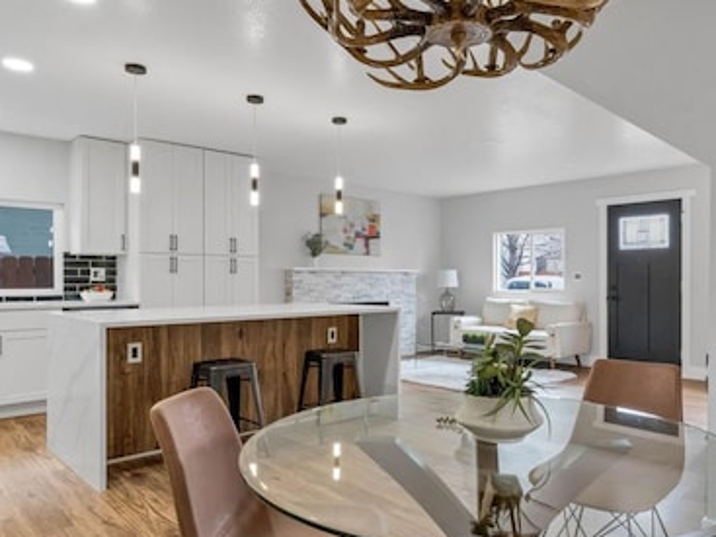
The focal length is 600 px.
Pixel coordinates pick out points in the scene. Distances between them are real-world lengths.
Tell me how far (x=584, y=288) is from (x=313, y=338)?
4.32 meters

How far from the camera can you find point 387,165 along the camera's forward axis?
273 inches

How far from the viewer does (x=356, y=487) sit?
1.49m

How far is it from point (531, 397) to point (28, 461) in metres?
3.55

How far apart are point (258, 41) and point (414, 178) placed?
457 cm

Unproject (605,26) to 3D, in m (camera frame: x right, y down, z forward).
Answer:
(1.20, -1.17, 2.81)

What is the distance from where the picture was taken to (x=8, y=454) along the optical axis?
423cm

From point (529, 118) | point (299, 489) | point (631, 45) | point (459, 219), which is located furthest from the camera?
point (459, 219)

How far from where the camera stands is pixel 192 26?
3.25 m

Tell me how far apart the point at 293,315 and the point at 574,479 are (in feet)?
9.63

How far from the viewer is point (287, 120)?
5.08m

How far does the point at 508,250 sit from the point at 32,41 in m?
6.57

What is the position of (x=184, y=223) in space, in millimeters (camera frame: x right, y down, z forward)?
(-1682, -433, 6122)

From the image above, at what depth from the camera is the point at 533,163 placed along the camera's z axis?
6575mm

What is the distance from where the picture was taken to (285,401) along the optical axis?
460 centimetres

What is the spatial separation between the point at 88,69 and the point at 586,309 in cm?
608

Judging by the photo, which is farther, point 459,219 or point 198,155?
point 459,219

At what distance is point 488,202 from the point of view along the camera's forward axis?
349 inches

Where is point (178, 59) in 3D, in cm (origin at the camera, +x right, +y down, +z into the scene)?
(-105, -124, 374)

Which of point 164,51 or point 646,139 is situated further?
point 646,139

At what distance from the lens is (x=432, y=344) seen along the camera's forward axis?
912cm

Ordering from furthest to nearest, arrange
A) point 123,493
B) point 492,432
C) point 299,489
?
1. point 123,493
2. point 492,432
3. point 299,489

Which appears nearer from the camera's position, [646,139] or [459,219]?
[646,139]
